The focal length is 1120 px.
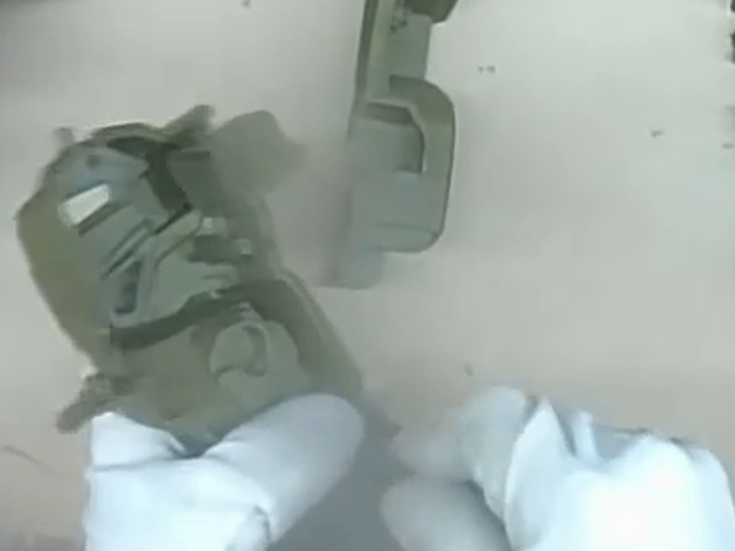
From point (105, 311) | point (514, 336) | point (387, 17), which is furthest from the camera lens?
point (514, 336)

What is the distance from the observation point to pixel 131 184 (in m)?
0.312

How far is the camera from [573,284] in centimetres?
51.5

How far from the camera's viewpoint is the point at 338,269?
0.487 metres

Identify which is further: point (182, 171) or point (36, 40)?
point (36, 40)

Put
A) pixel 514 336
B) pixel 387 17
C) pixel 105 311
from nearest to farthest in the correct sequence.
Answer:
pixel 105 311
pixel 387 17
pixel 514 336

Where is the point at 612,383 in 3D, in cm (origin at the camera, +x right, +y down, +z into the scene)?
(11.3, 5.0, 51.4)

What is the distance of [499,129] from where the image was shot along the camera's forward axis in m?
0.509

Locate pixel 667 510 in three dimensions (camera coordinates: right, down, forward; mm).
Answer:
(71, 55, 263)

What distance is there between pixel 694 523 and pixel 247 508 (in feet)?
0.360

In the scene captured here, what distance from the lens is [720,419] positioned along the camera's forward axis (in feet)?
1.706

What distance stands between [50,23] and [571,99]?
0.234 metres

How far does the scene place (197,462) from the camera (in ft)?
0.959

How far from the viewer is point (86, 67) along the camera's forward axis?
0.482m

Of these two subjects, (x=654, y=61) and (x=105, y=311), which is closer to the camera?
(x=105, y=311)

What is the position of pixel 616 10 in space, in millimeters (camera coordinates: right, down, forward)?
(116, -123, 513)

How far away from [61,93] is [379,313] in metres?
0.168

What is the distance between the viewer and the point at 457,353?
19.67 inches

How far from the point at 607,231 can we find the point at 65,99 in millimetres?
250

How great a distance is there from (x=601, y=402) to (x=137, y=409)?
27.9 cm

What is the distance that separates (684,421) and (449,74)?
194 millimetres

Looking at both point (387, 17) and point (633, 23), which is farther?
point (633, 23)

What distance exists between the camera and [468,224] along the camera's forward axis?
504 mm
